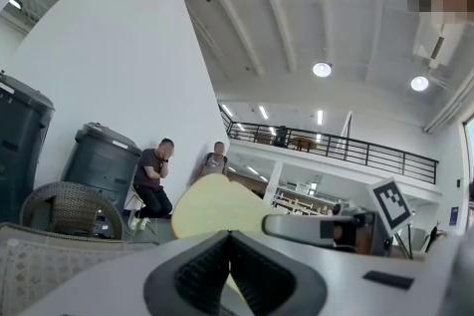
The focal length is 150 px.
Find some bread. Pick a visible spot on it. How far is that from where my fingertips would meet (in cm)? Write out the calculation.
Where the fingertips would meet: at (233, 227), depth ≈ 11.0 cm
Bread: at (208, 202), depth ≈ 17.4 cm
Ahead = object depth - fingertip depth = 17.4 - 11.0 = 6.4 cm
Right of the fingertips ≈ -2.5 cm
Down from the fingertips ≈ -0.1 cm
Straight-line distance = √(ahead² + right² + down²) = √(6.4² + (-2.5)² + (-0.1)²) = 6.9 cm
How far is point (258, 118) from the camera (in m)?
8.247
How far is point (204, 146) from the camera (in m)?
3.065
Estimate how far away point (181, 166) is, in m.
2.688
